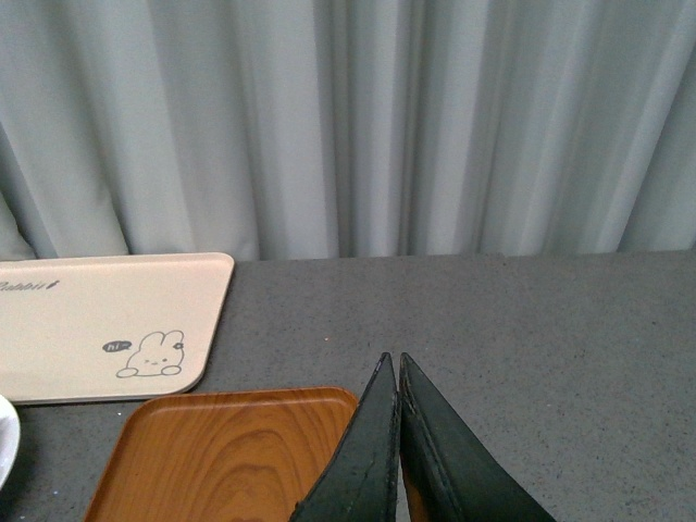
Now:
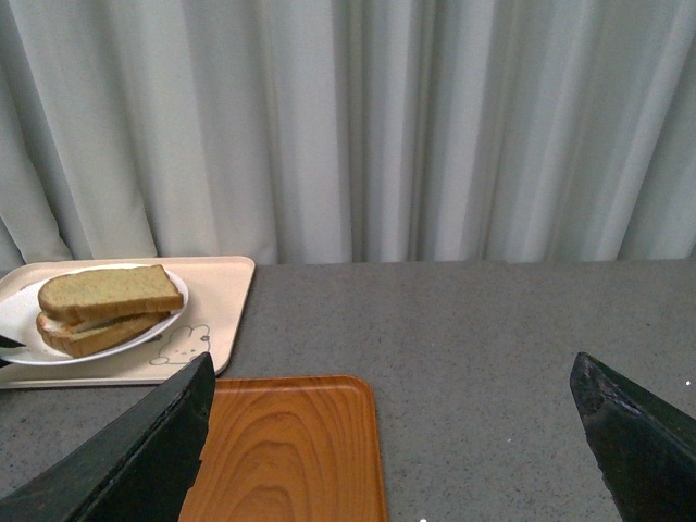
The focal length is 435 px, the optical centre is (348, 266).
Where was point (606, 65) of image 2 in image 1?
[611, 43]
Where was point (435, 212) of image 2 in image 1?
[427, 203]
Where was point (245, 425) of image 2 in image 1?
[220, 446]
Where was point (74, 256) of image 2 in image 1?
[37, 253]
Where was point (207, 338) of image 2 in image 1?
[180, 346]
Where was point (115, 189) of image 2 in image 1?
[78, 182]
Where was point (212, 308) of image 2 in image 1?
[187, 311]
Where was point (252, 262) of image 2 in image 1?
[231, 259]
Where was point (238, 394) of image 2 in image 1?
[214, 410]
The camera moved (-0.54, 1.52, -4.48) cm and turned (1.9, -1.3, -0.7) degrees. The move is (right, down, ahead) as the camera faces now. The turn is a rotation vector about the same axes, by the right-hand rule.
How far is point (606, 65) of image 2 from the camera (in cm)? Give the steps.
In image 1: (611, 43)
Lens distortion: small
With the camera's turn undone = (611, 43) rotated by (-1.9, 1.3, 0.7) degrees = (623, 61)
Disparity in x = 623 - 606 = 17 px
Pixels from centre = 623 - 348 = 275 px
Depth = (focal length × move right - pixels from centre × move ahead) / disparity = (435 × (-0.54) - 275 × (-4.48)) / 17 = (-234.9 - (-1232)) / 17 = 997.1 / 17 = 58.7 cm
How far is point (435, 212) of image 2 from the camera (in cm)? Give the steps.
In image 1: (427, 203)
Lens distortion: small
With the camera's turn undone = (427, 203) rotated by (-1.9, 1.3, 0.7) degrees = (438, 218)
Disparity in y = 218 - 212 = 6 px, too small to triangulate
Depth by eye ≈ 70.1 cm
